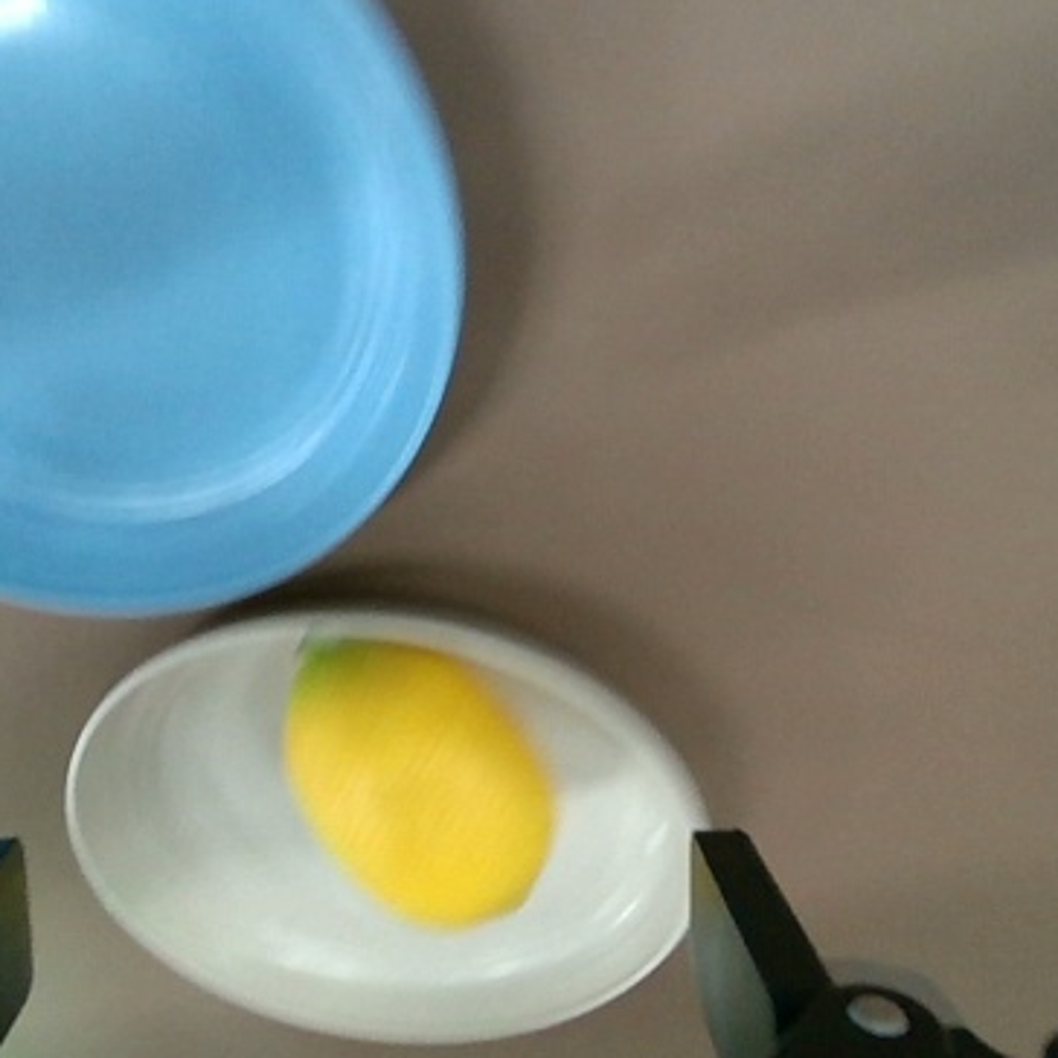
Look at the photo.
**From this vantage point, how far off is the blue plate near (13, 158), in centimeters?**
25.3 centimeters.

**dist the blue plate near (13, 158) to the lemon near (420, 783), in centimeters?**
18.4 centimeters.

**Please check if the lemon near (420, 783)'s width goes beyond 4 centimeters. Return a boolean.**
True

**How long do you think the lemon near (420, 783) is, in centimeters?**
9.3 centimeters.

